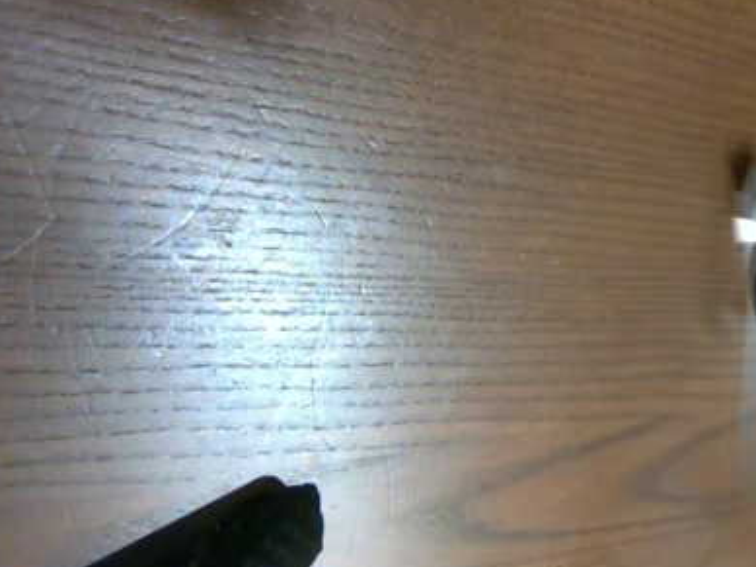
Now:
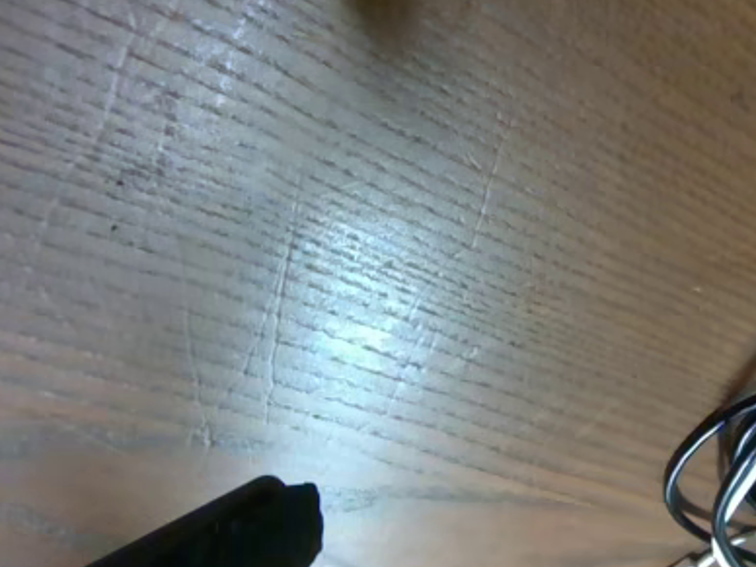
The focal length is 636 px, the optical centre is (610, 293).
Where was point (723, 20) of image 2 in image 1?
out of view
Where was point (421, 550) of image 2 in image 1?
hidden
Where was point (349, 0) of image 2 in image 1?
out of view
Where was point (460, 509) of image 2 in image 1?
hidden
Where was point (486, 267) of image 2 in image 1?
[97, 237]
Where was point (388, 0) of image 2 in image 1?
out of view
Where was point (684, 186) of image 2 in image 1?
[283, 69]
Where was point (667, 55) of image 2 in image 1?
out of view
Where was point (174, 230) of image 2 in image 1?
out of view
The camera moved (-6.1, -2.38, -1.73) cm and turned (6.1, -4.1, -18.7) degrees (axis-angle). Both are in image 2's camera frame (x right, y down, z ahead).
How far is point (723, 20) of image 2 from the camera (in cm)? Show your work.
In image 1: out of view, so can't triangulate
Estimated depth: about 13.5 cm
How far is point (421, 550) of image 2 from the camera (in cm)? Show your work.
In image 1: hidden, so can't triangulate
Estimated depth: about 22.5 cm
